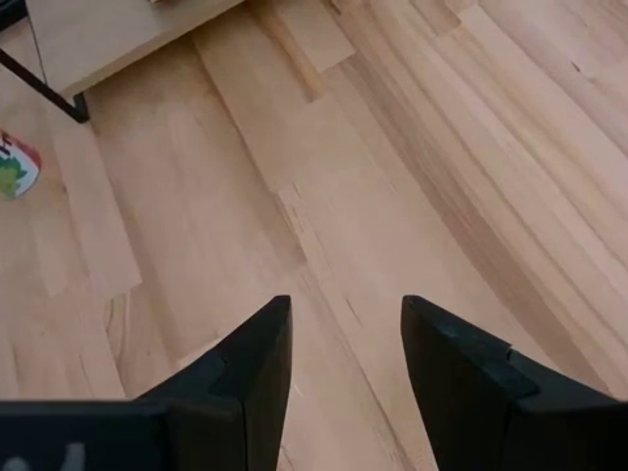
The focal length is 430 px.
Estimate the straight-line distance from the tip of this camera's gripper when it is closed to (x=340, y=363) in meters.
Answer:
0.226

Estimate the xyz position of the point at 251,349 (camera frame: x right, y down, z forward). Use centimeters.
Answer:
(-1.1, 2.0, 7.4)

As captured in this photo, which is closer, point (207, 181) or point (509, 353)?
point (509, 353)

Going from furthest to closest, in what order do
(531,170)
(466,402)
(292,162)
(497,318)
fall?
(292,162)
(531,170)
(497,318)
(466,402)

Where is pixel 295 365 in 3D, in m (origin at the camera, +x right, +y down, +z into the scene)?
(-0.015, 0.101, 0.328)

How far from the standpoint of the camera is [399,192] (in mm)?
356

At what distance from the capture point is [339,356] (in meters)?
0.323

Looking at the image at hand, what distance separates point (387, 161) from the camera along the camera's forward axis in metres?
0.368

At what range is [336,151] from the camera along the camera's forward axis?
38.2 centimetres

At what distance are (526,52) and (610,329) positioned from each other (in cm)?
24.1

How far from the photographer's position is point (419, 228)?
34.3cm

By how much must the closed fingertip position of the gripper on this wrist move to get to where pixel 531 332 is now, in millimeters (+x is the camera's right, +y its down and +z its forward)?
(145, 50, 193)

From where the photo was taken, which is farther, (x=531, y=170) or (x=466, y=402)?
(x=531, y=170)

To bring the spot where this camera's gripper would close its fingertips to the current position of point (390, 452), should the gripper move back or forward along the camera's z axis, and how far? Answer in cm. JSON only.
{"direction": "forward", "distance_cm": 18.6}

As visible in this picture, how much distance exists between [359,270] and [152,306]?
0.182 meters

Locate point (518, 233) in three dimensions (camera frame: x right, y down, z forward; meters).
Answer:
(0.157, -0.001, 0.326)

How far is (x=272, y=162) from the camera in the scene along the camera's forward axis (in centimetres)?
39.1

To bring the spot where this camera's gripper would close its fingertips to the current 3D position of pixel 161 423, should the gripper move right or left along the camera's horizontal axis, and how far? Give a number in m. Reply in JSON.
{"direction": "left", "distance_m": 0.023}

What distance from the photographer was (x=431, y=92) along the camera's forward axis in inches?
15.01

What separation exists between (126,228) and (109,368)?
0.127 m

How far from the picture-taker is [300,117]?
0.401m

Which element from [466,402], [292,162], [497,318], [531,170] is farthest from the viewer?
[292,162]

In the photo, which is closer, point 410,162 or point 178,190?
point 410,162

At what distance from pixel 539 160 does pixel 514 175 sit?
2.4cm

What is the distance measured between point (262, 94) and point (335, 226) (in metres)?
0.160

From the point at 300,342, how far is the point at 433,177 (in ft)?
0.569

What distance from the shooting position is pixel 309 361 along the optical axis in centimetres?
32.6
